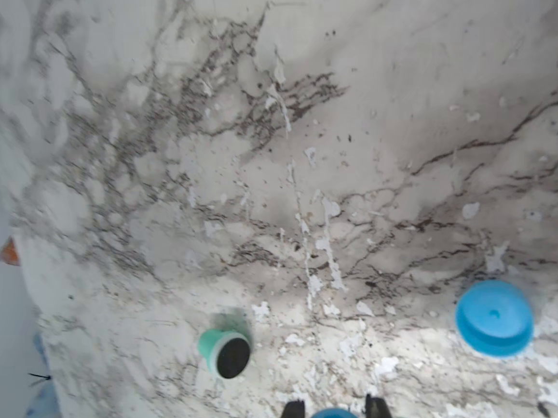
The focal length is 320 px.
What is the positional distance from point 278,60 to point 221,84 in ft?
0.139

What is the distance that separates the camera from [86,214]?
0.339m

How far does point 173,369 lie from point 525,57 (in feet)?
0.993

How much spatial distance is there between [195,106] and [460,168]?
6.19 inches

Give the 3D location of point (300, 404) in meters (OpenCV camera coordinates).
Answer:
(0.006, 0.051, 0.086)

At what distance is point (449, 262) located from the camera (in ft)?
0.397

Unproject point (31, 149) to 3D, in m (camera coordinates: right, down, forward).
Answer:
(-0.264, -0.058, 0.402)

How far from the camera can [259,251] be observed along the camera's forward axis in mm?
192

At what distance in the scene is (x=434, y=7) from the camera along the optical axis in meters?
0.116

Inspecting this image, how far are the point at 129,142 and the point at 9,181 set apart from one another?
30.8cm

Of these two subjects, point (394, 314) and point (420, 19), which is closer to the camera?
point (420, 19)

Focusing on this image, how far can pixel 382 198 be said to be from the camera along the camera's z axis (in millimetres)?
137

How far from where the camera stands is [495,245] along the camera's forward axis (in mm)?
109

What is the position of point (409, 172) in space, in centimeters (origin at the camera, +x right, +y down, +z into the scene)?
(5.4, -1.4, 12.8)

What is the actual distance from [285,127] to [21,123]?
0.371 m

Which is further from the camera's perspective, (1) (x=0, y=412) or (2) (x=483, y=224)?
(1) (x=0, y=412)

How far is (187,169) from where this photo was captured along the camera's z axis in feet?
0.739

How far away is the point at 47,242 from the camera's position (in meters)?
0.423

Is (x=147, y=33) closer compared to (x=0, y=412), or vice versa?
(x=147, y=33)

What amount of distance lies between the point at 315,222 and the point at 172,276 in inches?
5.61

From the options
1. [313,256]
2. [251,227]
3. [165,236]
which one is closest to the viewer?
[313,256]

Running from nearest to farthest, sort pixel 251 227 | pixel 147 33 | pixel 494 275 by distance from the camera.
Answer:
pixel 494 275 → pixel 251 227 → pixel 147 33

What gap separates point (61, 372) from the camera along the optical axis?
0.488 m
